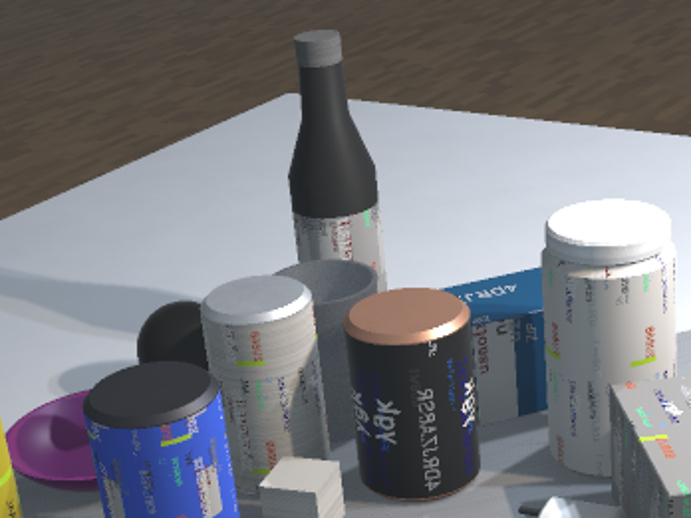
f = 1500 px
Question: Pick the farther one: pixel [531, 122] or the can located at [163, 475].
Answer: Pixel [531, 122].

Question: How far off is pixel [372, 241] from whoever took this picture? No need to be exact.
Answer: Approx. 40 inches.

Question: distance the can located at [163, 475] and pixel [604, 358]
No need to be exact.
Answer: Approx. 10 inches.

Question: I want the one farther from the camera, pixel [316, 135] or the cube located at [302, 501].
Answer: Pixel [316, 135].

